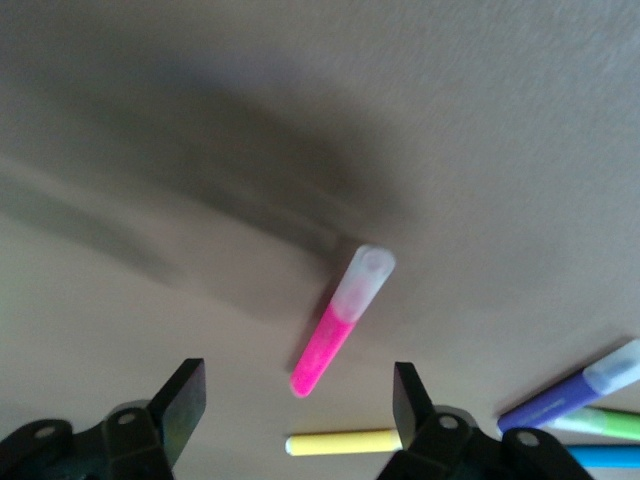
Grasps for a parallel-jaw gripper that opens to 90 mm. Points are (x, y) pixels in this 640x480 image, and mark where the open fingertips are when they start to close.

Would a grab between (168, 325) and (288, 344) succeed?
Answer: No

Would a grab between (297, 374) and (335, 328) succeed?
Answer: No

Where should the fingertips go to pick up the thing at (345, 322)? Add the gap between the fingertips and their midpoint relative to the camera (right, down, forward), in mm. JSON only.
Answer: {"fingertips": [[291, 325], [359, 339]], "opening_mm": 36, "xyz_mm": [2, 44, 193]}

